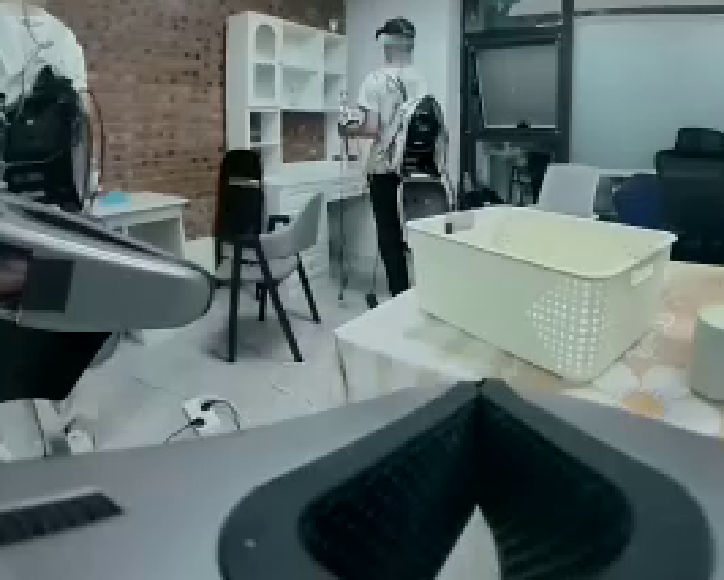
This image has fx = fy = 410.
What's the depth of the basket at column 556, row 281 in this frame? 0.41 m.
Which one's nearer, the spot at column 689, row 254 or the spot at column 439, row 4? The spot at column 689, row 254.
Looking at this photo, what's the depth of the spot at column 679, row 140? 1.65 m.
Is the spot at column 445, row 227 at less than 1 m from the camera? Yes.
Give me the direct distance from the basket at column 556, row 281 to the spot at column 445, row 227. 0.31 m.
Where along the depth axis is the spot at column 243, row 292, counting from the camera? 3.02 m.
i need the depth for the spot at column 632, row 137 2.44 m.
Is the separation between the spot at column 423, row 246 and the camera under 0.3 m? No.
